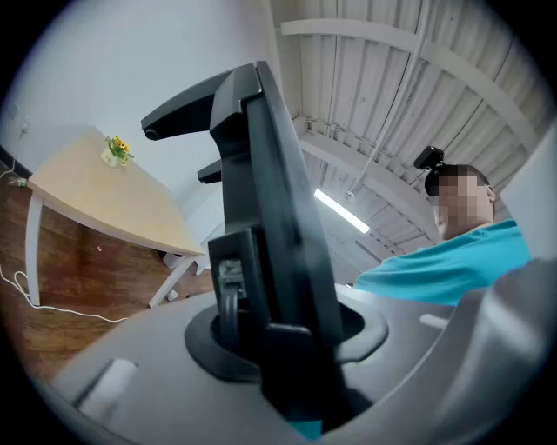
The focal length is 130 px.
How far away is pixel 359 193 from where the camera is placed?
6.590 ft

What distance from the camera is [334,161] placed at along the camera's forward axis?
155.9 cm

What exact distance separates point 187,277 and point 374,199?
2897 mm

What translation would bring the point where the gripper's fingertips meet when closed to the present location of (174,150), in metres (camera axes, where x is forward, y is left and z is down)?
(0.786, 0.936, -0.675)

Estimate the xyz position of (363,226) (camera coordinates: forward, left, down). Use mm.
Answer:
(1785, -1255, 81)

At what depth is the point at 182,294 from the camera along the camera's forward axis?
1099 millimetres

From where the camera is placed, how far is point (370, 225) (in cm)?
238.9

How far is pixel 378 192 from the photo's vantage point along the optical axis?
1.39m

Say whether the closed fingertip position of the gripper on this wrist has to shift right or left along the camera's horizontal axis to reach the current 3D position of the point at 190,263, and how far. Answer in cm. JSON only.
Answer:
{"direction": "left", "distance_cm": 58.8}

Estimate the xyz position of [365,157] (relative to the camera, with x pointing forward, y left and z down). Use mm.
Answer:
(1429, -1100, -819)

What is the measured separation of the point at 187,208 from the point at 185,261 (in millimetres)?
794

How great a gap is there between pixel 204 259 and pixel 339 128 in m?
2.45

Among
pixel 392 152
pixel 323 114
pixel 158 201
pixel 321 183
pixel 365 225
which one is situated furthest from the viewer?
pixel 321 183

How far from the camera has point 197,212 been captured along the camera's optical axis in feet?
4.18

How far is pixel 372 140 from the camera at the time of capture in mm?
1219

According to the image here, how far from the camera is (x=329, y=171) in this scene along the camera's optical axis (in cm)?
218.3

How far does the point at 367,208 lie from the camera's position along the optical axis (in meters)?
2.11

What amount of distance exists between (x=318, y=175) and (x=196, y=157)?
6.914ft

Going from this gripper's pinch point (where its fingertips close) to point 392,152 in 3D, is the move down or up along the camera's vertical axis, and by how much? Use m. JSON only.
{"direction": "up", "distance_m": 0.840}

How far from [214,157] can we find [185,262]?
3.603ft

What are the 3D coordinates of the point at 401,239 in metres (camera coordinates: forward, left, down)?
(1.932, -2.279, 0.346)

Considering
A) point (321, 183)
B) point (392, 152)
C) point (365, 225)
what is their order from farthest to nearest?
point (321, 183), point (365, 225), point (392, 152)

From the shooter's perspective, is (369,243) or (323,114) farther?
(369,243)

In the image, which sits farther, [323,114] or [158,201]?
[323,114]

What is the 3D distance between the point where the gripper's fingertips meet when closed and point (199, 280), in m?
1.86

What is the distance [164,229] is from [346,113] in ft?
6.53

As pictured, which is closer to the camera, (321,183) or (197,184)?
(197,184)
